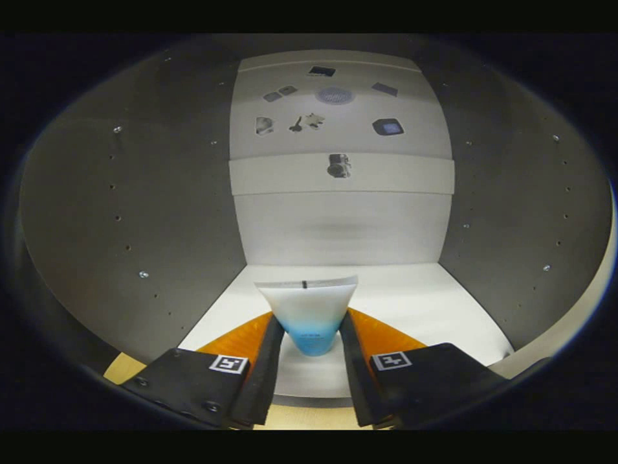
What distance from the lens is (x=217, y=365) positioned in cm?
6.6

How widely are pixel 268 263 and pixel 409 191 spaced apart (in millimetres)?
270

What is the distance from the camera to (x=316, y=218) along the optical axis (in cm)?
32.9

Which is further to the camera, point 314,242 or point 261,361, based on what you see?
point 314,242

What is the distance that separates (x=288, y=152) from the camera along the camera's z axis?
1.006 feet

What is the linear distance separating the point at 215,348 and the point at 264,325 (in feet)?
0.133

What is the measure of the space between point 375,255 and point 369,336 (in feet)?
0.819

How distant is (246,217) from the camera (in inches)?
13.28

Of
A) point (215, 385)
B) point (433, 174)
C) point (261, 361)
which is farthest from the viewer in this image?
point (433, 174)

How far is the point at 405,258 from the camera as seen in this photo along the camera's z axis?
1.100 ft

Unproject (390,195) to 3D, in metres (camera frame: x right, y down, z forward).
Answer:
(0.125, -0.065, 0.305)

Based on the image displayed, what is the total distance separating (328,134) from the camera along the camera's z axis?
29.6cm

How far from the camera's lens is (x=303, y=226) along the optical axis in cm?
33.5

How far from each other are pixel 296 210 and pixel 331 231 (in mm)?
67

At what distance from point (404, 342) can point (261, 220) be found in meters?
0.291

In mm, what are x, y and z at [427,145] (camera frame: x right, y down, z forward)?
(189, -161, 276)

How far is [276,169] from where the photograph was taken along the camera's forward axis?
31.1cm

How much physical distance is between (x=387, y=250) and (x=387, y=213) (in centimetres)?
7.2

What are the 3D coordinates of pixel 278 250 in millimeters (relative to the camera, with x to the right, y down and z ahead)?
(-51, 35, 351)

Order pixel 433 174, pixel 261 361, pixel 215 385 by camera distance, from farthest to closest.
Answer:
pixel 433 174 > pixel 261 361 > pixel 215 385

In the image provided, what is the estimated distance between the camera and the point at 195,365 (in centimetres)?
6.3

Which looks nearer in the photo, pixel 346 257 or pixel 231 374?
pixel 231 374

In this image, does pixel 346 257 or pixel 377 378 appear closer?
pixel 377 378
